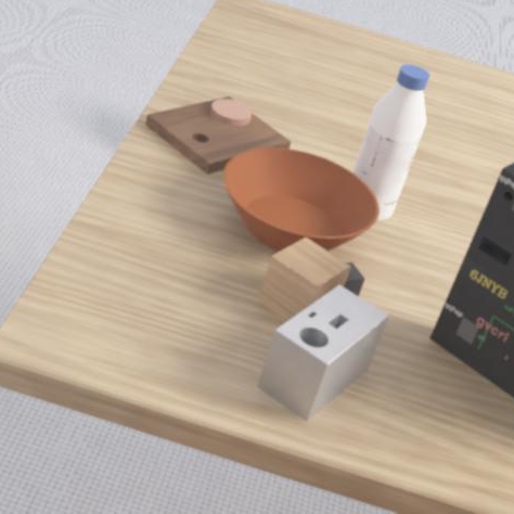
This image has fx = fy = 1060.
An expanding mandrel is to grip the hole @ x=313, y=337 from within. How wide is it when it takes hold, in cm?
2.4
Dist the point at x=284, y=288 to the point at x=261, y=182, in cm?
18.8
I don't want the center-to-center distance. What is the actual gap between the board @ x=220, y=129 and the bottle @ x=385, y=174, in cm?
8.9
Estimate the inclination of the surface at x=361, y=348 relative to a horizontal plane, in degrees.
90
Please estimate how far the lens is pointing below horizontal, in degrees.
34
